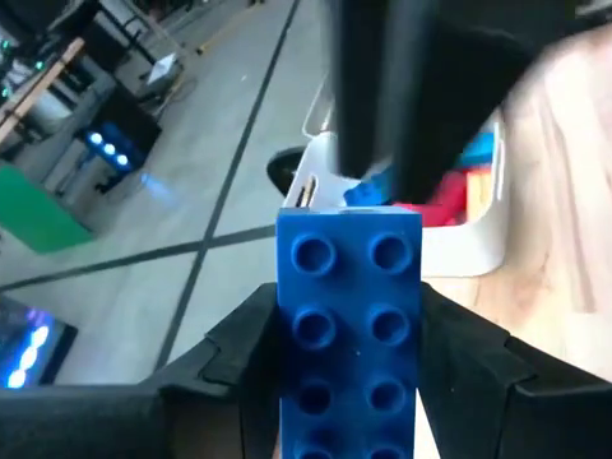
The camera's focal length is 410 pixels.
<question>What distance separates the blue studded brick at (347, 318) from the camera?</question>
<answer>approx. 3.4 inches</answer>
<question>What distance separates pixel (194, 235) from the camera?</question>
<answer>approx. 90.7 inches</answer>
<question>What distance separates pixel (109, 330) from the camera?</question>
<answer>approx. 87.8 inches</answer>
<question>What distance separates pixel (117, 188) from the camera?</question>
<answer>approx. 135.1 inches</answer>
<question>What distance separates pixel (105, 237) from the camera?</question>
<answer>approx. 117.3 inches</answer>
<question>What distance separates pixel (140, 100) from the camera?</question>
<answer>approx. 161.6 inches</answer>
